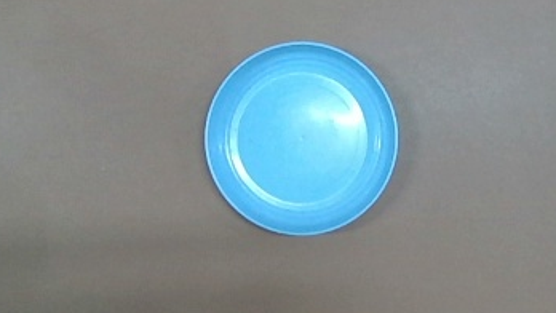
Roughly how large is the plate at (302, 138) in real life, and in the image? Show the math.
Actual span ≈ 19.7 cm
Edges: (205, 138), (398, 138)
Span in pixels = 398 - 205 = 193 px
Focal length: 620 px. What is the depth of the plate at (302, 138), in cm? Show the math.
Depth = focal length * actual span / span in pixels = 620 * 19.7 / 193 = 63.3 cm
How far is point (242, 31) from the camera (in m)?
0.659
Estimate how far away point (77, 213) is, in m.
0.661
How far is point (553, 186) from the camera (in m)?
0.638
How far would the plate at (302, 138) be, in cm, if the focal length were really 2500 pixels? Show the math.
Depth = focal length * actual span / span in pixels = 2500 * 19.7 / 193 = 255.2 cm
